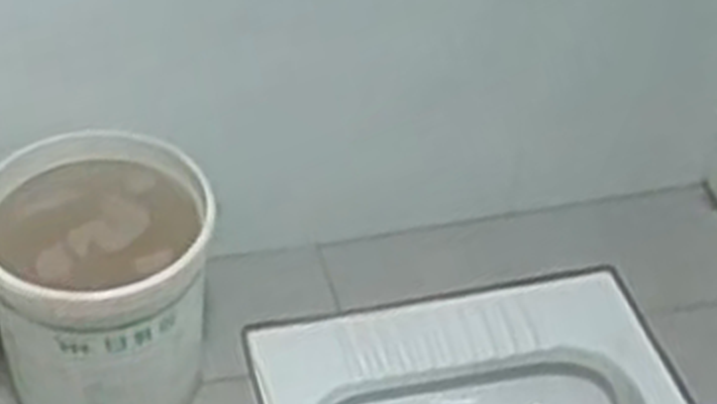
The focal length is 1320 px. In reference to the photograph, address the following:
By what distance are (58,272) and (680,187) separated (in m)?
0.98

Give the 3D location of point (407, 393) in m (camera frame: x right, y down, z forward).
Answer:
(0.064, 0.264, 1.863)

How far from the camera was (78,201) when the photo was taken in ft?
5.50

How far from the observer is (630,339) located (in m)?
1.89

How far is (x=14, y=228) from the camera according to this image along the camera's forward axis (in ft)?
5.51

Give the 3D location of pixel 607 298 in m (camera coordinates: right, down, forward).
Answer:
(0.340, 0.133, 1.902)

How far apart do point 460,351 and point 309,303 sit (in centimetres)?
22.0

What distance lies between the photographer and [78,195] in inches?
65.92

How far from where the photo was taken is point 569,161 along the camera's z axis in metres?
2.15

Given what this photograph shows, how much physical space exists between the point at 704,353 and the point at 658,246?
0.566 feet

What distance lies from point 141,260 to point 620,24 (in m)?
0.86

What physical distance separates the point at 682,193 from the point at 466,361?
43.3 centimetres

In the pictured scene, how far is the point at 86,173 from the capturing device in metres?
1.68

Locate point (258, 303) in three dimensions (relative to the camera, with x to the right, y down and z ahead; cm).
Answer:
(-14.2, 14.4, 186.5)

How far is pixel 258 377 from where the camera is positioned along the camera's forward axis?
1.80 m

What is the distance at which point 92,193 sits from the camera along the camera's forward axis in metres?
1.67

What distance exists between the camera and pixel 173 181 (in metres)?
1.64

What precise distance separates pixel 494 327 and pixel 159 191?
537 mm
